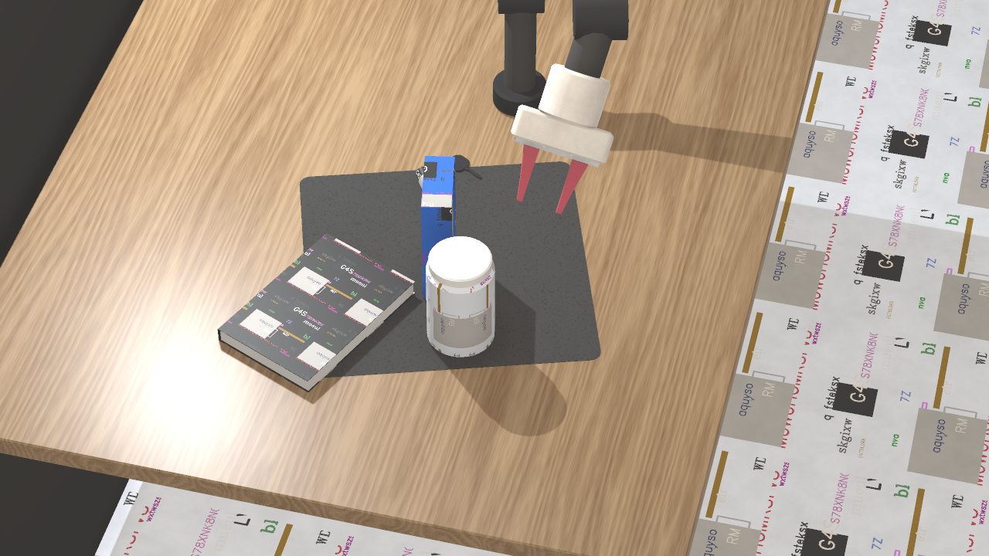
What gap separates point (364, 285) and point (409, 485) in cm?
32.7

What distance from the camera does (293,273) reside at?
136.30 inches

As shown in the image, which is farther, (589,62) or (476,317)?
(476,317)

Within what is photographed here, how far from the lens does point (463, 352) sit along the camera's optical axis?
11.074 ft

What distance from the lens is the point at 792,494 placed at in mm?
4283

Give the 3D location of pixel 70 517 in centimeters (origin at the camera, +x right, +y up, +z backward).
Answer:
(-64.6, -36.5, -403.6)

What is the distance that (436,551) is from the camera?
4199 mm

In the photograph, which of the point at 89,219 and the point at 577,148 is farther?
the point at 89,219

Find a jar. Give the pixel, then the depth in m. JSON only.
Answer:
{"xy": [460, 296], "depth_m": 3.302}

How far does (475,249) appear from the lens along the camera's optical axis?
10.907 ft

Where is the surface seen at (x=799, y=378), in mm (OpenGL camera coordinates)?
(513, -170, -4459)

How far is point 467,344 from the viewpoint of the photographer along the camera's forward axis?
3.365 m

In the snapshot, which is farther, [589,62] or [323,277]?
[323,277]

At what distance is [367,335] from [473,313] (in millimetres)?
164

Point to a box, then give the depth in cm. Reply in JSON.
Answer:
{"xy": [437, 205], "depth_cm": 334.2}

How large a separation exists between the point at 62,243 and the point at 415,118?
0.528 meters

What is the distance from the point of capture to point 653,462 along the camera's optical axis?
128.65 inches

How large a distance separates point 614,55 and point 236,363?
30.75 inches

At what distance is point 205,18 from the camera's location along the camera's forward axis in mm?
3856
